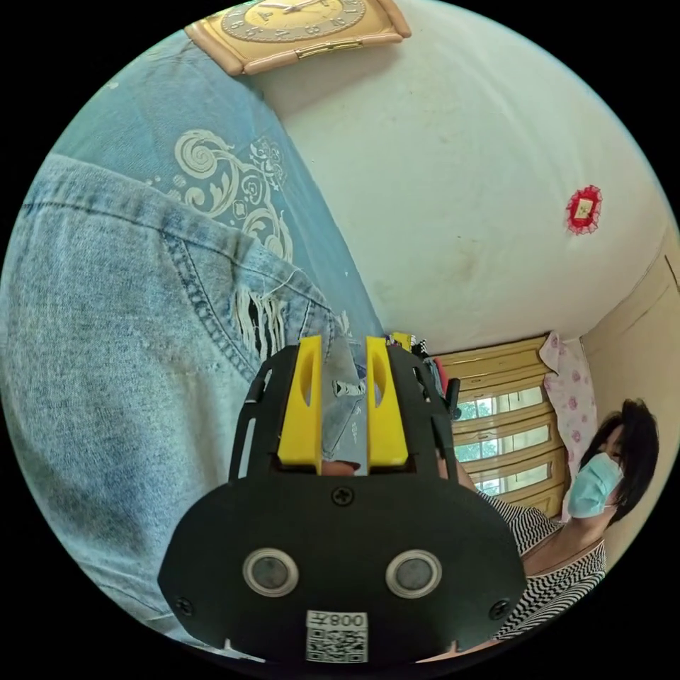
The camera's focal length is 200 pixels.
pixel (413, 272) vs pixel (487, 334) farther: Pixel (487, 334)
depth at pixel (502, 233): 59 centimeters
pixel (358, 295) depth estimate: 78 centimeters
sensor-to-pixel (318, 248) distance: 45 centimeters
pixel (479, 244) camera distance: 67 centimeters
